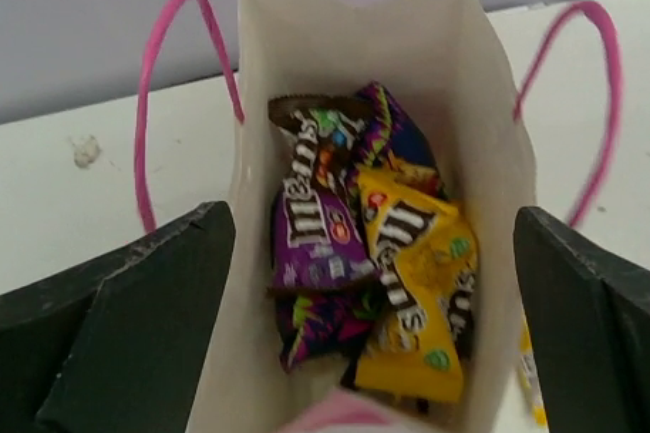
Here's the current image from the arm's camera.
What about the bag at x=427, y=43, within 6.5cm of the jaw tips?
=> No
